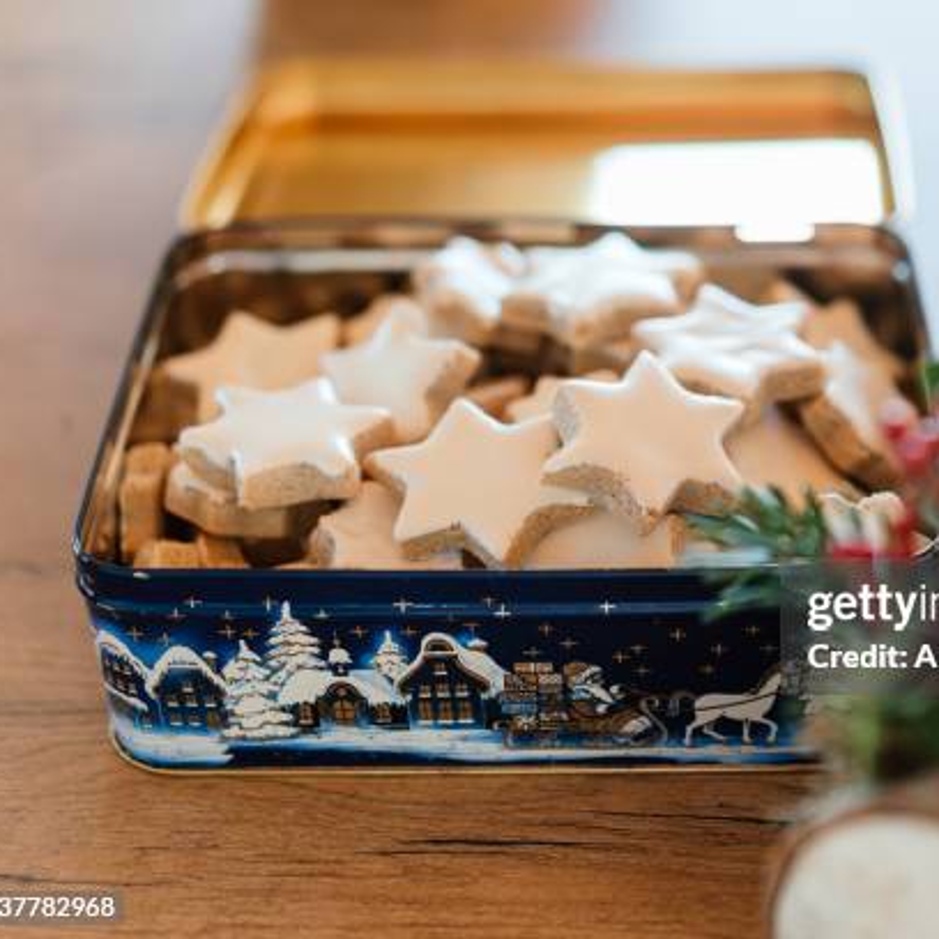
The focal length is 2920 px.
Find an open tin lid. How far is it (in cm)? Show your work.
Location: (548, 143)
Endpoints: (217, 143), (887, 150)
Apparent span = √((887 - 217)² + (150 - 143)²) = 670 px
Physical span ≈ 20.7 cm
Distance from the camera = focal length × physical span / apparent span = 2920 × 20.7 / 670 = 90.2 cm
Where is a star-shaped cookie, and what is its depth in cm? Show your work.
Location: (477, 486)
Endpoints: (367, 468), (588, 500)
Apparent span = √((588 - 367)² + (500 - 468)²) = 223 px
Physical span ≈ 5.3 cm
Distance from the camera = focal length × physical span / apparent span = 2920 × 5.3 / 223 = 69.4 cm
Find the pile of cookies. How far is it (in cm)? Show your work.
Location: (507, 422)
Endpoints: (127, 463), (901, 367)
Apparent span = √((901 - 127)² + (463 - 367)²) = 780 px
Physical span ≈ 19.3 cm
Distance from the camera = focal length × physical span / apparent span = 2920 × 19.3 / 780 = 72.3 cm
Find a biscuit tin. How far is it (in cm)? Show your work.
Location: (357, 242)
Endpoints: (261, 767), (682, 77)
Apparent span = √((682 - 261)² + (767 - 77)²) = 808 px
Physical span ≈ 21.5 cm
Distance from the camera = focal length × physical span / apparent span = 2920 × 21.5 / 808 = 77.7 cm
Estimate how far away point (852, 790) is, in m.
0.551
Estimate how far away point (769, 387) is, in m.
0.722
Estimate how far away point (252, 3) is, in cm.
99.6
